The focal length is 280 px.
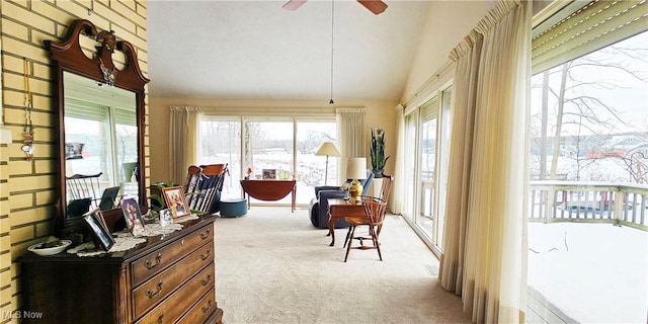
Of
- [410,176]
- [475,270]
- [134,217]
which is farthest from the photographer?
[410,176]

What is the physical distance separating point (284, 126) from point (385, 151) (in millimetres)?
2217

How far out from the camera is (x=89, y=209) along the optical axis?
1428 mm

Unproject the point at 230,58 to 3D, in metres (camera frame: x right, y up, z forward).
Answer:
(-1.58, 1.75, 4.75)

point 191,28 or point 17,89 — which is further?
point 191,28

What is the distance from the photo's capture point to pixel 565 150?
1.50m

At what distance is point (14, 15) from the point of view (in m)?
1.12

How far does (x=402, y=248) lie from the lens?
3531 mm

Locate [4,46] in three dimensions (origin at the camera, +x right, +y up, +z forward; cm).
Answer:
(-124, 45, 109)

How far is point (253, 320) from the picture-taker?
2029 mm

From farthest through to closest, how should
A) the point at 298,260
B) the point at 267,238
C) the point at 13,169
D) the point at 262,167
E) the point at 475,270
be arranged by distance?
the point at 262,167 > the point at 267,238 > the point at 298,260 > the point at 475,270 > the point at 13,169

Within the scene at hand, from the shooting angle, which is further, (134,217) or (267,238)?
(267,238)

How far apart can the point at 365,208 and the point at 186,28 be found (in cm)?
364

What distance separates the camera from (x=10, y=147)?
1129mm

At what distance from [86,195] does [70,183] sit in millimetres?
112

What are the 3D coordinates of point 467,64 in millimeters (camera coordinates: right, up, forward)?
(1182, 806, 2318)

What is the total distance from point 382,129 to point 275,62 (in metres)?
2.49

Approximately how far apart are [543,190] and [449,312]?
1.15 meters

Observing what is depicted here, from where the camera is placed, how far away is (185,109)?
586 centimetres

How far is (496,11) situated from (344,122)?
3982 millimetres

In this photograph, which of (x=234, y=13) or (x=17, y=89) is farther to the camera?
(x=234, y=13)

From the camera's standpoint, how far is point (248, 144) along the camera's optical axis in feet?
19.9

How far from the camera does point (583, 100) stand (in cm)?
141
